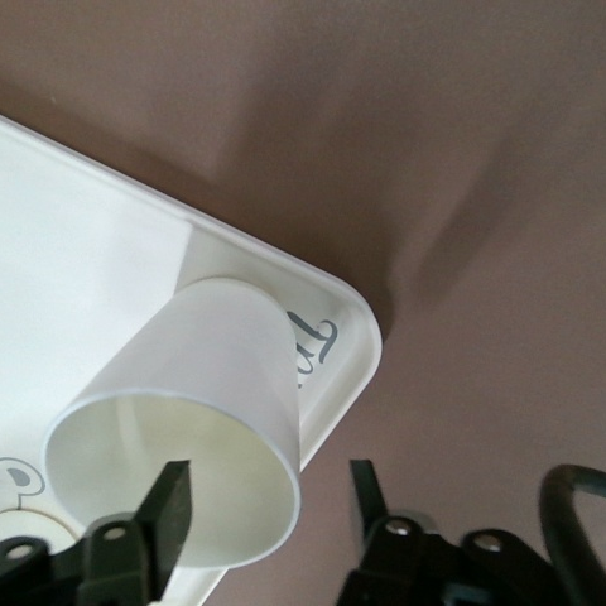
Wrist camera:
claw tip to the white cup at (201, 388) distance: 5.8 cm
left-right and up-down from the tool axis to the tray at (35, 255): left: 9.8 cm, up: 7.5 cm
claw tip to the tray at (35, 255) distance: 13.2 cm
